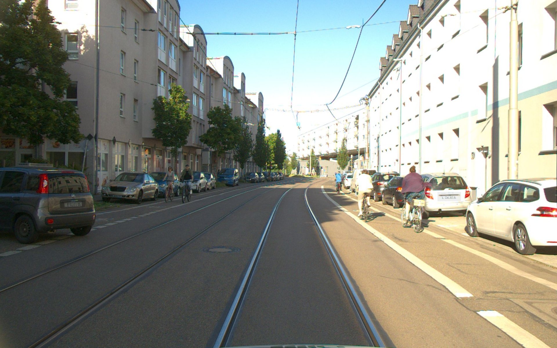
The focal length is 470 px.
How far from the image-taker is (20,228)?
958cm

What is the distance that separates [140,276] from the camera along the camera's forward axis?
6938mm

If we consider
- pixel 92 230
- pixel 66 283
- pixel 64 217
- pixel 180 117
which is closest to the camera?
pixel 66 283

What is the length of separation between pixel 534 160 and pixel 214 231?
11402 mm

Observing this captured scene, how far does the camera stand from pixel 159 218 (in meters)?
15.1

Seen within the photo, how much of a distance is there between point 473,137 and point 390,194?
15.3 feet

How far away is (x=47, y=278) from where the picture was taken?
660 cm

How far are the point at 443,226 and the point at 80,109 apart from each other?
21488 mm

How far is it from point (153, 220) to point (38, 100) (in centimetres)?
1009

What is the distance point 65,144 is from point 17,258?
16371mm

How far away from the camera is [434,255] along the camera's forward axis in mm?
9071

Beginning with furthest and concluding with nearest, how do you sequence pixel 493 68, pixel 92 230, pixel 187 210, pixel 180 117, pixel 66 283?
1. pixel 180 117
2. pixel 493 68
3. pixel 187 210
4. pixel 92 230
5. pixel 66 283

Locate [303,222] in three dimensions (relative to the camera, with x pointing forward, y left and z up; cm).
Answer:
(1426, -64, -150)

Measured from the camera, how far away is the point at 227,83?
61731 millimetres

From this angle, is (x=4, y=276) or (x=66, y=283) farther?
(x=4, y=276)

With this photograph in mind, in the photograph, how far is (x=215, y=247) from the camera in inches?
374

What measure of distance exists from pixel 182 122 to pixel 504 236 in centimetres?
2689

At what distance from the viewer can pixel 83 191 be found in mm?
9994

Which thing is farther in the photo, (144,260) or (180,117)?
(180,117)

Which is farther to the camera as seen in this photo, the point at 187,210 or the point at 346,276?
the point at 187,210

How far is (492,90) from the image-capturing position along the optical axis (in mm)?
19817

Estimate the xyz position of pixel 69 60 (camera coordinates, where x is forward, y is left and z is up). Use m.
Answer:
(27.06, 12.32, 6.08)

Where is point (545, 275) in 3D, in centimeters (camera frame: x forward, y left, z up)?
(769, -430, -164)
